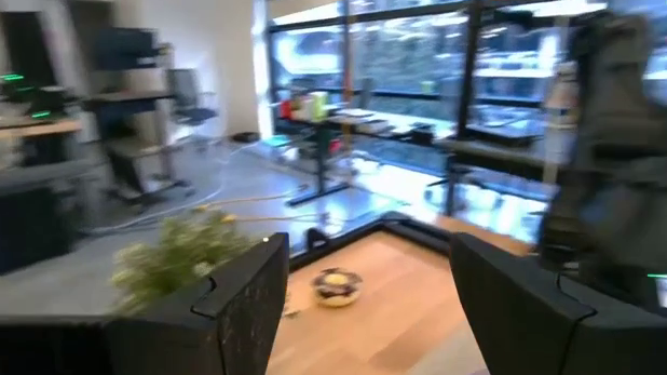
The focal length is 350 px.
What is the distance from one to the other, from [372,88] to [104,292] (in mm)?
3376

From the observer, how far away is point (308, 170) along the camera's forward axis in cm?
446.3

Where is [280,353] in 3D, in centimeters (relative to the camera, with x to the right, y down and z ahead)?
(-7.6, 23.7, 49.6)

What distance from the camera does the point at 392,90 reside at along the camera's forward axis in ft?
13.259

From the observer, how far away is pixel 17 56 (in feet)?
9.978

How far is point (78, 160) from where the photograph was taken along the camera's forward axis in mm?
2710

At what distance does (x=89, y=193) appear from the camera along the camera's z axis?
2.728 m

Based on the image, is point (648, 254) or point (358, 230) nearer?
point (648, 254)

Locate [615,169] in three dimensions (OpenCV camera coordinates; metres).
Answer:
(0.248, -0.016, 0.298)

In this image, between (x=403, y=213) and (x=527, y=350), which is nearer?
(x=527, y=350)

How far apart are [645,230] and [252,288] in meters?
0.297

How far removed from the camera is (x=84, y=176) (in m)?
2.699

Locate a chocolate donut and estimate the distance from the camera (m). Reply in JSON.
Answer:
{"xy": [337, 286], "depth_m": 0.601}

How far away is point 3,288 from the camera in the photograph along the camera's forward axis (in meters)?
1.988

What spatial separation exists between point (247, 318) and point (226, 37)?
5.681 metres

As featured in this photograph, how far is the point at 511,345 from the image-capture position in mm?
74

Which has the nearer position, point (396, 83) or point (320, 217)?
point (320, 217)

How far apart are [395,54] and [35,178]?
11.249 feet
